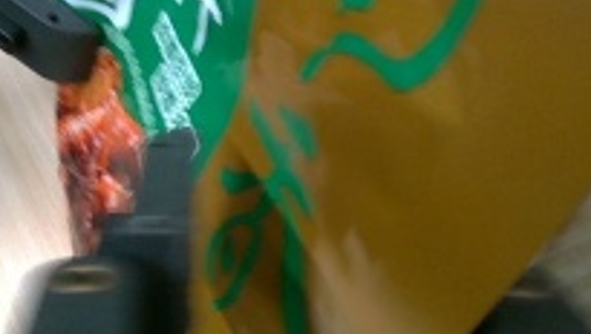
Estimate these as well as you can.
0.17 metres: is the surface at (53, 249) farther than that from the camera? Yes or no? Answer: Yes.
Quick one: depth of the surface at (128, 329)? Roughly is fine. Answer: 6 centimetres.
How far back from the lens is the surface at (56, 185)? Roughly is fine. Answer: 25 centimetres.
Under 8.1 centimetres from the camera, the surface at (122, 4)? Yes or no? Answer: No.
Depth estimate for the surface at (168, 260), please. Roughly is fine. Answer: 7 centimetres.
